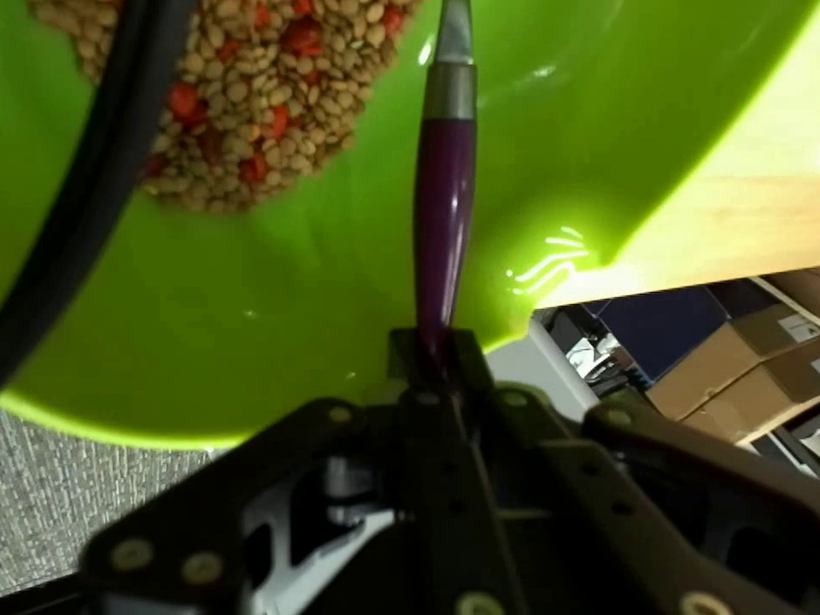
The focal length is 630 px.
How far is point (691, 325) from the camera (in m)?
1.478
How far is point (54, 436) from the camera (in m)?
2.180
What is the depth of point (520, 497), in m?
0.111
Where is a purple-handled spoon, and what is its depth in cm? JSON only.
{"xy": [447, 137], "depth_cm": 15.1}
